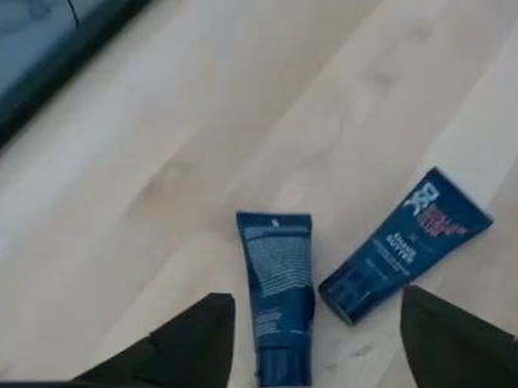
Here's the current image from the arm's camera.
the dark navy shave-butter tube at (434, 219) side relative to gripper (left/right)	right
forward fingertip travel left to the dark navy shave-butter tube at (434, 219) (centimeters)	11.6
